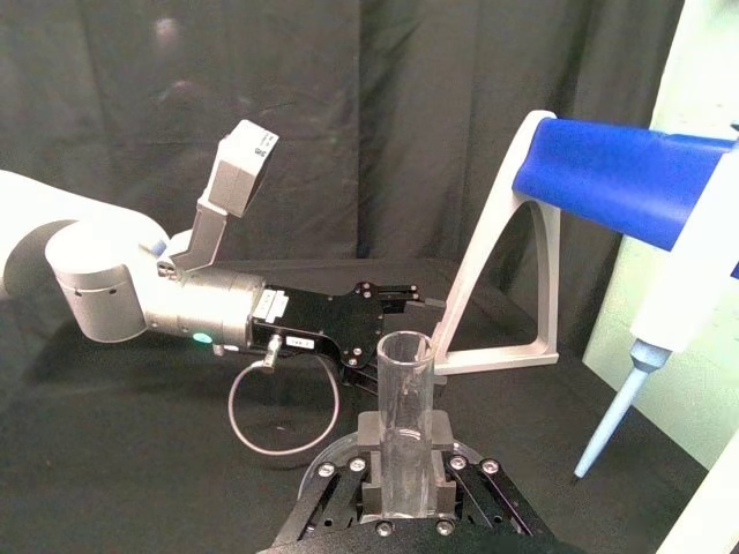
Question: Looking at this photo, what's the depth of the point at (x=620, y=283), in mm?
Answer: 852

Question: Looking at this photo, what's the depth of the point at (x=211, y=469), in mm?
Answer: 358

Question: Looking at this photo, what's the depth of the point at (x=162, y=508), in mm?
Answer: 322

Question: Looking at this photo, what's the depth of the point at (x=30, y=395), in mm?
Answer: 418

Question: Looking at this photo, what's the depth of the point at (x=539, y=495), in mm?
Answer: 362

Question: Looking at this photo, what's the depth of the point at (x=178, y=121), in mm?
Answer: 677

